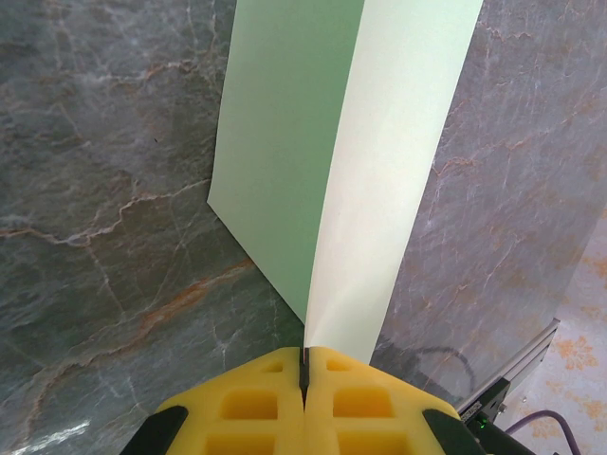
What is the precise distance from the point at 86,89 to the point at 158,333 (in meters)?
0.062

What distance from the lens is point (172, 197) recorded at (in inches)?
3.45

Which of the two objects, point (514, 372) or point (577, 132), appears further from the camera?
point (514, 372)

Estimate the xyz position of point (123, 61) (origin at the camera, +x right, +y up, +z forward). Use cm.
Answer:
(-3.4, 3.2, 7.1)

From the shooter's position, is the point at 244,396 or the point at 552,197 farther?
the point at 552,197

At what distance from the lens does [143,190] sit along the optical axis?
0.083m

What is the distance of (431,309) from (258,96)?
177 millimetres

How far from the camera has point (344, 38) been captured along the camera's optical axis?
0.080 meters

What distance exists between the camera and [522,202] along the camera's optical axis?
0.254 metres

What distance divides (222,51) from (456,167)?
0.129m

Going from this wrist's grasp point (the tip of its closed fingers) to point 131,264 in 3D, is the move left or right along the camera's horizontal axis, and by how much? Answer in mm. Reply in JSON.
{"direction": "left", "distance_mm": 40}

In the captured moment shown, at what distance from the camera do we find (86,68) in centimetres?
6.8

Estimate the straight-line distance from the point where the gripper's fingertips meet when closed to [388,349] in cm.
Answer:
11.8

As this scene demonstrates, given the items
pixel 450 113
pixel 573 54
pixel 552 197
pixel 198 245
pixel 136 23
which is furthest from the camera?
pixel 552 197

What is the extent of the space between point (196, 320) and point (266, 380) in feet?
0.131

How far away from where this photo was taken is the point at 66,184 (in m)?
0.072

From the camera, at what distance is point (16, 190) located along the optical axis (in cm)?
6.7

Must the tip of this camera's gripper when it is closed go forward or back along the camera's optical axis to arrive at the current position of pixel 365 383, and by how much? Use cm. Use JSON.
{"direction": "back", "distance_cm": 2.2}

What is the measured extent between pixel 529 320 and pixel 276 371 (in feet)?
1.445

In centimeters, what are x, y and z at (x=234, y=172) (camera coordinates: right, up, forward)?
(-1.5, 1.3, 8.9)

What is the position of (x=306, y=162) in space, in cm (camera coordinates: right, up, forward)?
(0.2, 1.5, 8.4)

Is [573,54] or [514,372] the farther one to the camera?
[514,372]

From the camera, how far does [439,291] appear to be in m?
0.216

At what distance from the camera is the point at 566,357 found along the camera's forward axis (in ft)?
1.902

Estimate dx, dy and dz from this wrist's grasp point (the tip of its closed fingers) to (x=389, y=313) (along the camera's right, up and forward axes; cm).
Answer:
(4.3, -0.7, 9.0)

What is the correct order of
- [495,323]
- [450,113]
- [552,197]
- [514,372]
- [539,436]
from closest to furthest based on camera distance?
1. [450,113]
2. [552,197]
3. [495,323]
4. [514,372]
5. [539,436]

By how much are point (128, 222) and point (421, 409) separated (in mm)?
70
